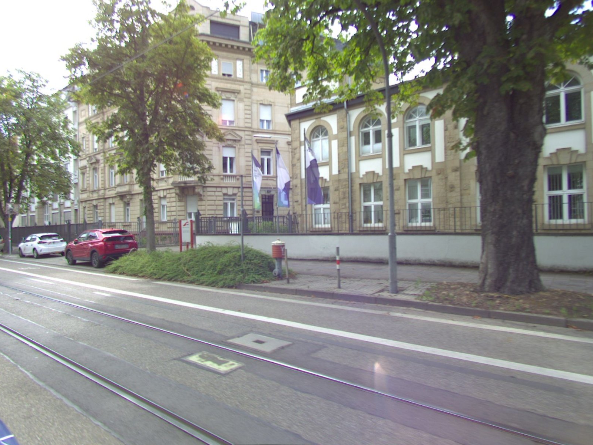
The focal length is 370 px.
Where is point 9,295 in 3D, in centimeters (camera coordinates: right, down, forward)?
(-712, 177, 870)

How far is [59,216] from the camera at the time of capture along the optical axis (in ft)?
144

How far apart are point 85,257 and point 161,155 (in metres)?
6.08

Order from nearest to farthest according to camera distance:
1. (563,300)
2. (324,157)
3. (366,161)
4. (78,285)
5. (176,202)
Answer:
(563,300)
(78,285)
(366,161)
(324,157)
(176,202)

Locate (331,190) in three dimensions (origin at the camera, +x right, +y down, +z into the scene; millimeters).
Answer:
(1937, -1758, 20872)

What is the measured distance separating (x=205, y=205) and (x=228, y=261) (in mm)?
19250

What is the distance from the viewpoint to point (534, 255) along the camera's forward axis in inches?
270

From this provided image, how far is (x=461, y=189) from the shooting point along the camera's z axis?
16987mm

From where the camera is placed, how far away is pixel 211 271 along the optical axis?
36.0 feet

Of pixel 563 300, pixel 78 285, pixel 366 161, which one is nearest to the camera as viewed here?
pixel 563 300

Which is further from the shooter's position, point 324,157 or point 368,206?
point 324,157

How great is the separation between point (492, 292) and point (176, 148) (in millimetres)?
11483

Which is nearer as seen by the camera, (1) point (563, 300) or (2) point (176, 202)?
(1) point (563, 300)

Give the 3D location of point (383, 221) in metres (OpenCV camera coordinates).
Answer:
(4.51, -0.05, 19.82)

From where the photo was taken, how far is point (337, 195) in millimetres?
20664

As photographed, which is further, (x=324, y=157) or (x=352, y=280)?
(x=324, y=157)

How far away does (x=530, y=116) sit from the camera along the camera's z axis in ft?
22.0

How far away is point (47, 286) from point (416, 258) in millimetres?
11267

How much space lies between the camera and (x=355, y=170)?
20027mm

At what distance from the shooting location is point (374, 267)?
12096mm

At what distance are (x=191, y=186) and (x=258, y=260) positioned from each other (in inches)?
749

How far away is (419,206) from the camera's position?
1833 centimetres

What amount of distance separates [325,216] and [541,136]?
15.1 metres
